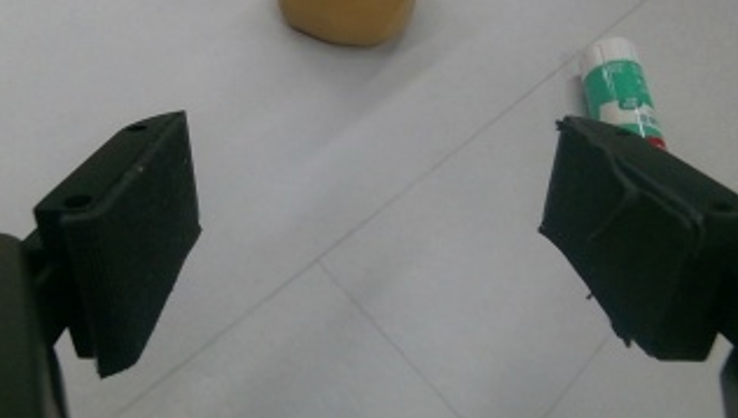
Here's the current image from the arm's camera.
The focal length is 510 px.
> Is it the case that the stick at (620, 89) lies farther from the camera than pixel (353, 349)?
yes
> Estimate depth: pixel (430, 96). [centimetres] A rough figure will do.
around 24 cm
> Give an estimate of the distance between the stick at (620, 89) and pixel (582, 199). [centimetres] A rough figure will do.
around 15 cm
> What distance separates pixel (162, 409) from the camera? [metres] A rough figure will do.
around 0.15 m
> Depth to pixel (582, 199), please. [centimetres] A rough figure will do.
around 10 cm
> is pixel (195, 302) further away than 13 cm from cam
yes
